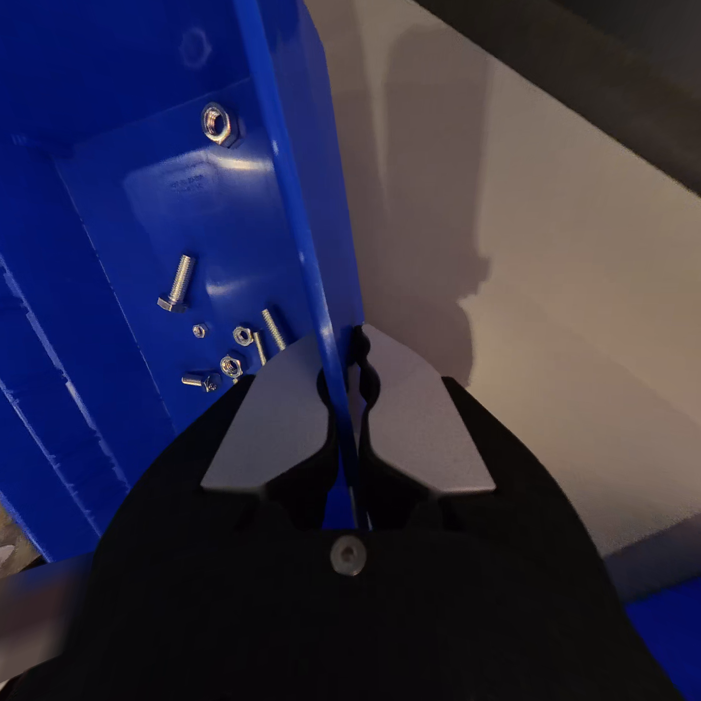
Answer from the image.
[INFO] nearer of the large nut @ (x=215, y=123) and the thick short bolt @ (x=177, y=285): The large nut.
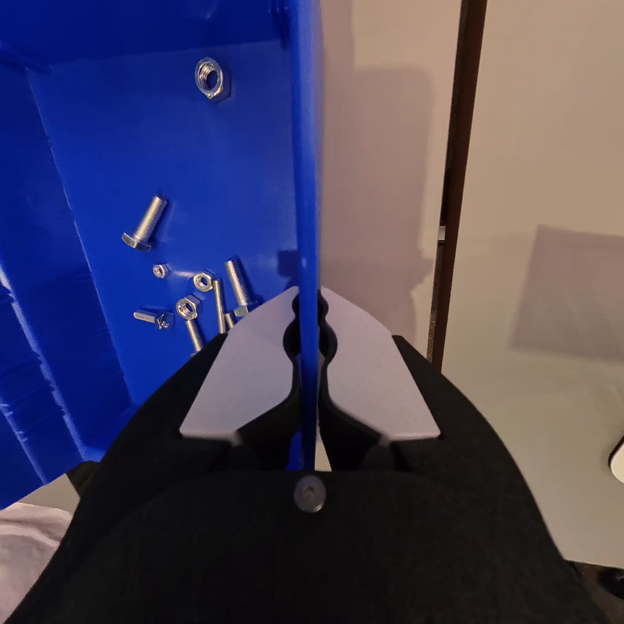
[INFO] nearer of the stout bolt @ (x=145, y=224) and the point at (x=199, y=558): The point at (x=199, y=558).
